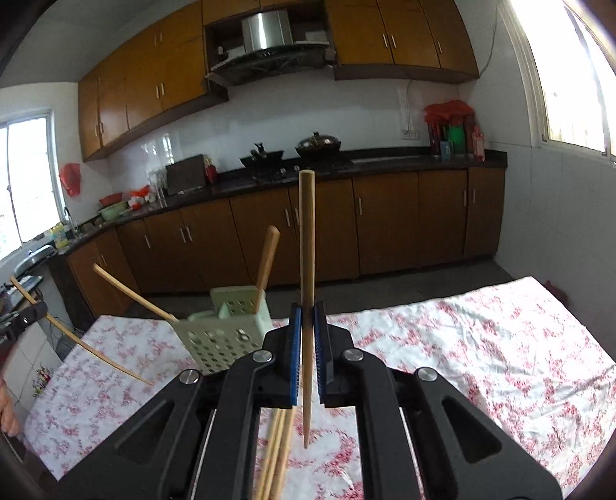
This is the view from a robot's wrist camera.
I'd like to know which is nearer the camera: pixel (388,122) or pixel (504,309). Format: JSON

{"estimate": "pixel (504,309)"}

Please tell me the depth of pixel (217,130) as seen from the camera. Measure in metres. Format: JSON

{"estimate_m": 1.75}

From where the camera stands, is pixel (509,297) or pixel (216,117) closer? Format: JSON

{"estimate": "pixel (509,297)"}

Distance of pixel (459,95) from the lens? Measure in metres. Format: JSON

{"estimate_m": 1.48}

